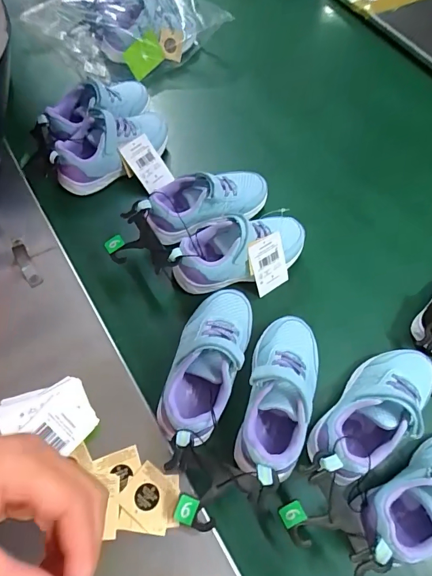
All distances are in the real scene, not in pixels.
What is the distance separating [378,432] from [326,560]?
0.14m

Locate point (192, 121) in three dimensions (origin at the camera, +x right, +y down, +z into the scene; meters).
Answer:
(-0.044, -0.314, 0.740)

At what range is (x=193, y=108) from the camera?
722 mm

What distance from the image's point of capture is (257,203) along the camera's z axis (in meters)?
0.55

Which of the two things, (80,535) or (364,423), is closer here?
(80,535)

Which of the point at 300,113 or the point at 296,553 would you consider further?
the point at 300,113

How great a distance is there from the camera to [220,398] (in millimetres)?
401

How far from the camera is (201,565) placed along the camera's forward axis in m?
0.36

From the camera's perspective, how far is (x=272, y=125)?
2.547ft

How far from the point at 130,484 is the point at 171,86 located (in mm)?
626

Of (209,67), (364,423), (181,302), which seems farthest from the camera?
(209,67)

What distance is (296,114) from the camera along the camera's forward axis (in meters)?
0.80

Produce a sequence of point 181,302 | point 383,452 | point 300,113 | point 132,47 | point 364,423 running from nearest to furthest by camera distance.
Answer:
point 383,452 < point 364,423 < point 181,302 < point 132,47 < point 300,113

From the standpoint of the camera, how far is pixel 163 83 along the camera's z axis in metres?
0.69

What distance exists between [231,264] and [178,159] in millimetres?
392

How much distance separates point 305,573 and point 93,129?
0.58 meters

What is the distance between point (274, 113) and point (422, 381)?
566mm

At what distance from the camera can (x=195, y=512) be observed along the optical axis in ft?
1.16

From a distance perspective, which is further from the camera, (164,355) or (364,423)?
(164,355)

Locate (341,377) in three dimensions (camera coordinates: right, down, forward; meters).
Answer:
(0.152, 0.108, 0.474)

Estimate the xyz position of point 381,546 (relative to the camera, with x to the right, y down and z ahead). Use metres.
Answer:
(0.144, 0.225, 0.341)

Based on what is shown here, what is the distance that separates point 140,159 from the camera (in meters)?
0.57

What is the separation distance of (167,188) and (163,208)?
0.04 meters
